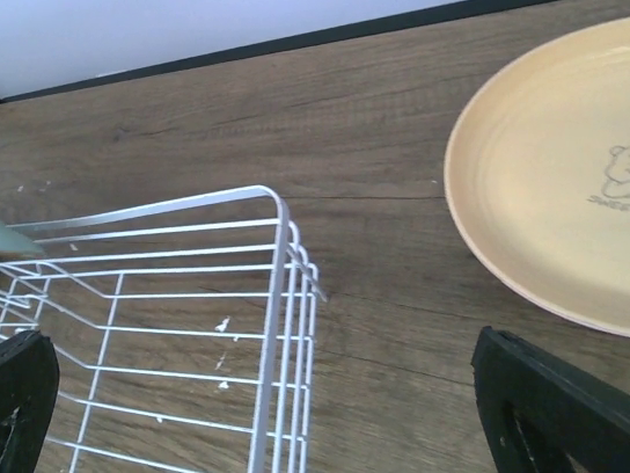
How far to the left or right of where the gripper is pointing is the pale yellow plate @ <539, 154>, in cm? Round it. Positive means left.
-18
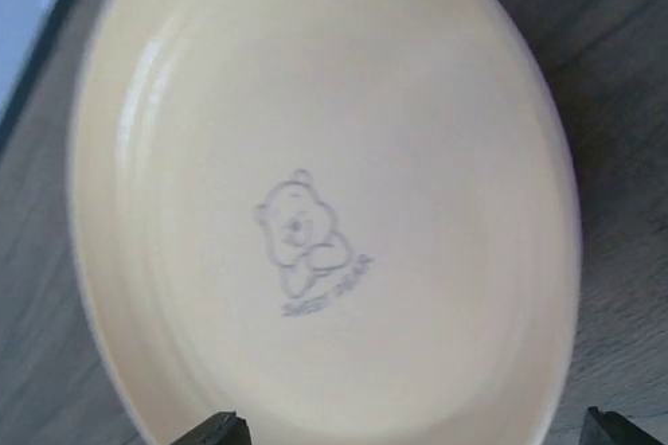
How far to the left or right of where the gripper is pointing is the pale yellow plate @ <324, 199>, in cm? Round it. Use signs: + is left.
+3
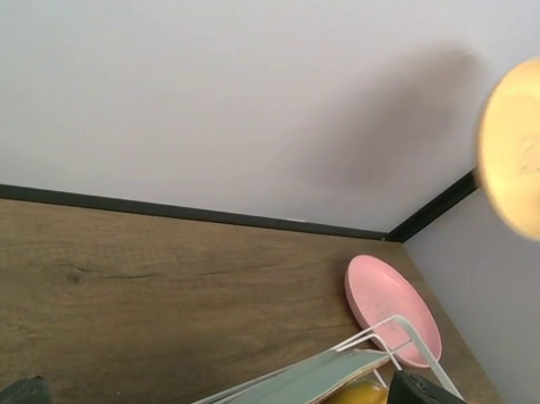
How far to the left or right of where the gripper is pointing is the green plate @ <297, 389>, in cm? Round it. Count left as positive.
-4
